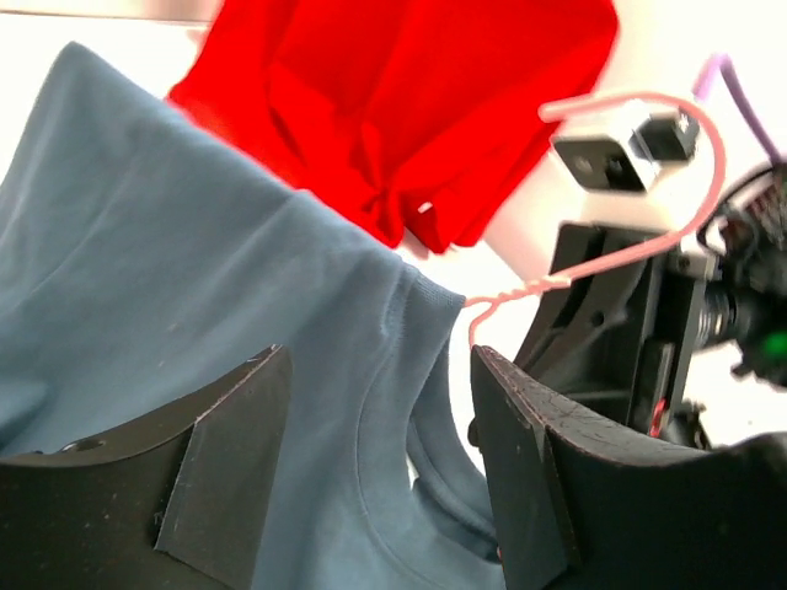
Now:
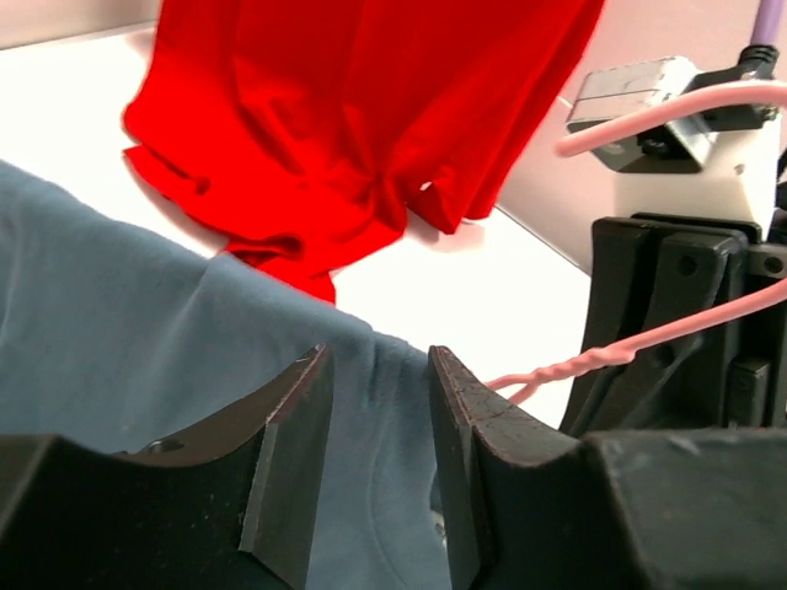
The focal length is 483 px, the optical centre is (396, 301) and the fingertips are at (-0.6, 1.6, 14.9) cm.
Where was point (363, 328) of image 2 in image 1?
[395, 259]
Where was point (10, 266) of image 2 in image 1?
[124, 169]
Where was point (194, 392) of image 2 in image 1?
[247, 297]
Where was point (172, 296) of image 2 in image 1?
[257, 214]
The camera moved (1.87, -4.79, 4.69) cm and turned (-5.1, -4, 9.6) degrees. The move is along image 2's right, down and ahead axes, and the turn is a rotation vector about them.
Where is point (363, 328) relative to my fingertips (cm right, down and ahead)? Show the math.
Same point in image 1: (395, 259)
Lens distortion: small
Corrected for the turn = (395, 259) rotated by (5.1, 4, -9.6) degrees = (418, 213)
Shift in y = 213 - 328 = -115 px
Pixels from centre = 213 - 301 = -88 px
Depth = (focal length · move down - pixels from centre · move ahead) / shift = (483 · (-4.79) - (-88) · 4.69) / (-115) = (-2313.57 - (-412.72)) / (-115) = -1900.85 / (-115) = 16.5 cm
Right of the camera = (x - centre x) · depth / focal length = (363 - 396) · 16.5 / 483 = -1.1 cm
Down from the camera = (y - centre y) · depth / focal length = (328 - 301) · 16.5 / 483 = 0.9 cm
Offset = (right, down, depth) - fingertips = (-1.1, 0.9, 16.5) - (-0.6, 1.6, 14.9) = (-0.5, -0.7, 1.6) cm
If I closed now, would that point be between the fingertips? no
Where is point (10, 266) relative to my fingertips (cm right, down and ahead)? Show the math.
Same point in image 1: (124, 169)
Lens distortion: small
Corrected for the turn = (124, 169) rotated by (5.1, 4, -9.6) degrees = (140, 172)
Shift in x = 140 - 10 = 130 px
Pixels from centre = 140 - 396 = -256 px
Depth = (focal length · move right - pixels from centre · move ahead) / shift = (483 · 1.87 - (-256) · 4.69) / 130 = (903.21 - (-1200.64)) / 130 = 2103.85 / 130 = 16.2 cm
Right of the camera ≈ -13.2 cm
Down from the camera ≈ -1.2 cm
Offset = (right, down, depth) - fingertips = (-13.2, -1.2, 16.2) - (-0.6, 1.6, 14.9) = (-12.6, -2.8, 1.3) cm
If I closed now, would that point be between the fingertips? no
